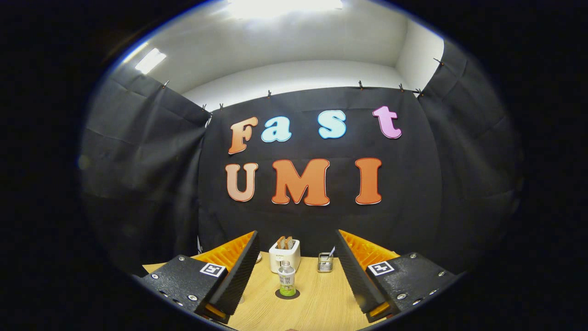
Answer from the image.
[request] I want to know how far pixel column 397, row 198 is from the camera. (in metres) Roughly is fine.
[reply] 0.69 m
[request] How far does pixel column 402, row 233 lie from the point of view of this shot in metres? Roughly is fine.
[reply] 0.63 m
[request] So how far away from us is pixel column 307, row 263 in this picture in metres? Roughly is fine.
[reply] 0.63 m
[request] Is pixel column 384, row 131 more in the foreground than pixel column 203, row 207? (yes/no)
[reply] yes
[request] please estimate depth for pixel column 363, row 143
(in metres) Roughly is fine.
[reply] 0.82 m
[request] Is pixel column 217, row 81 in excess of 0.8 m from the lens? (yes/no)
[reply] yes
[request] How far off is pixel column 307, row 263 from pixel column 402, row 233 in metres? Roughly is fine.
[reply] 0.57 m
